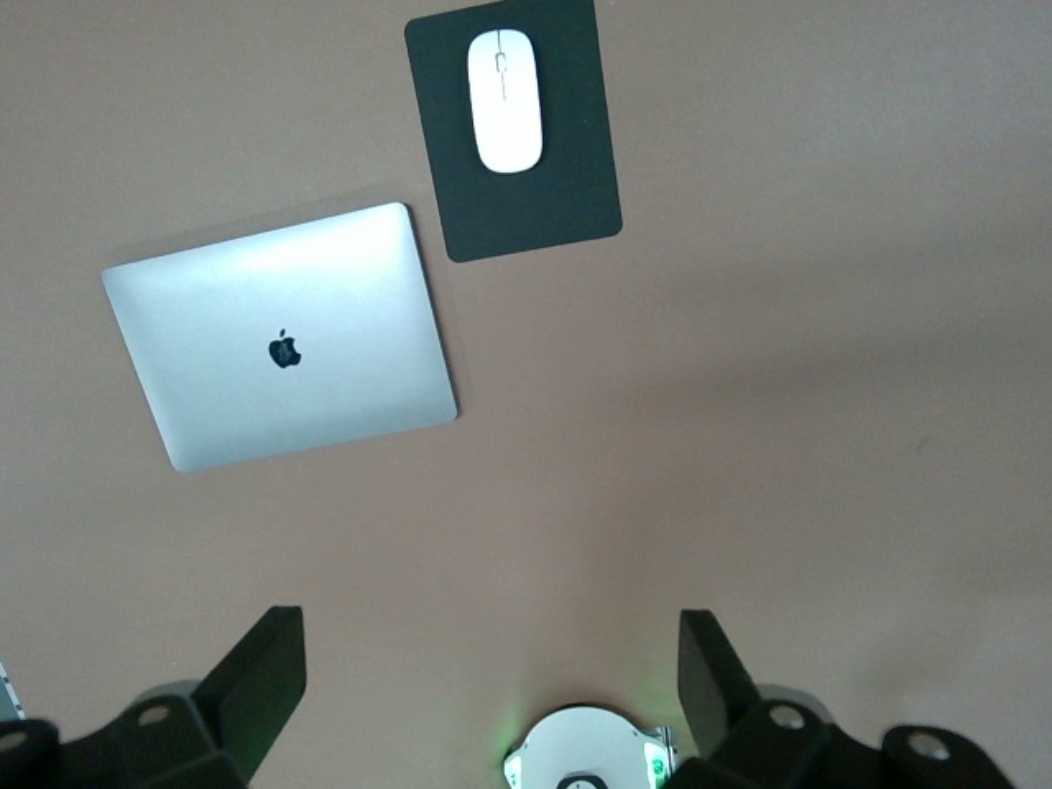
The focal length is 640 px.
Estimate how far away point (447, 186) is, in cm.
58.0
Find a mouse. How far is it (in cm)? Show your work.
Pixel: (502, 64)
Opposite edges: (470, 104), (537, 98)
Span in the image = sqrt((537 - 470)**2 + (104 - 98)**2) = 67 px
Actual span ~ 5.8 cm
Distance = focal length * actual span / span in the image = 640 * 5.8 / 67 = 55.4 cm
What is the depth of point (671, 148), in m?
0.57
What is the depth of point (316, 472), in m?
0.66
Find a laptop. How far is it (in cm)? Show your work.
Pixel: (290, 337)
Opposite edges: (138, 377), (431, 309)
Span in the image = sqrt((431 - 138)**2 + (377 - 309)**2) = 301 px
Actual span ~ 30.5 cm
Distance = focal length * actual span / span in the image = 640 * 30.5 / 301 = 64.9 cm
